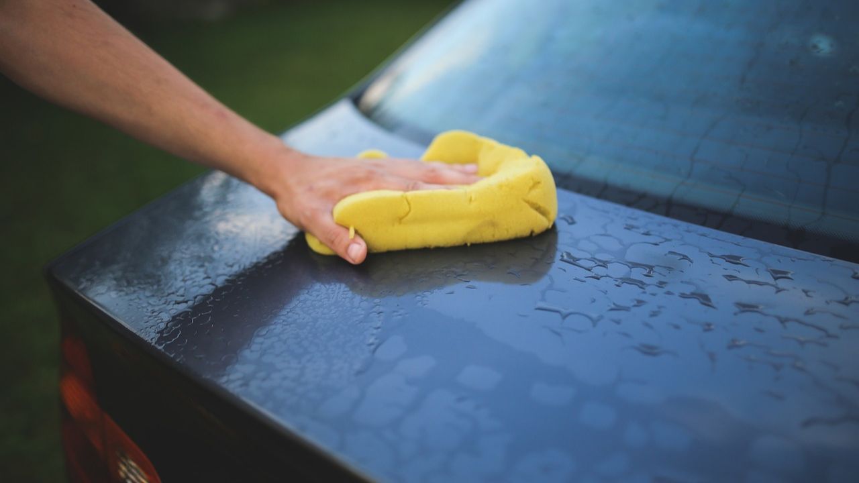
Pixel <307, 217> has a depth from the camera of 572 millimeters.
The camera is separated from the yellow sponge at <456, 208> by 547 millimeters.
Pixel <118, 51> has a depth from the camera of 595 millimeters.
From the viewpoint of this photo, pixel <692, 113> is 621 millimeters away.
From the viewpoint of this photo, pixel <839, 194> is 532 millimeters away.
